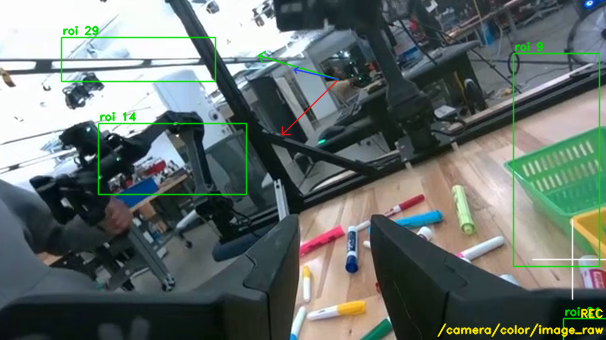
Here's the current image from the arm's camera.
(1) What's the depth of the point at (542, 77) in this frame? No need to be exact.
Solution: 10 feet
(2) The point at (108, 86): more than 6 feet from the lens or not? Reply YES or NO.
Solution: YES
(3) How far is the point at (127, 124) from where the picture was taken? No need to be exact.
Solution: 14 feet
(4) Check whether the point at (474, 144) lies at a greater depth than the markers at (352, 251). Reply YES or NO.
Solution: YES
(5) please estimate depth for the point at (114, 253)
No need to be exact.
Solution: 12 feet
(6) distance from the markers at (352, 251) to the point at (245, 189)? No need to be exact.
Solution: 7 feet
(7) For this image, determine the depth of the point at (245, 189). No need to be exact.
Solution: 8 feet
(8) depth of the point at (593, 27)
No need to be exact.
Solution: 9 feet
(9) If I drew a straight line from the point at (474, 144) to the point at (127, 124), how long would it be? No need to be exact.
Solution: 15 feet
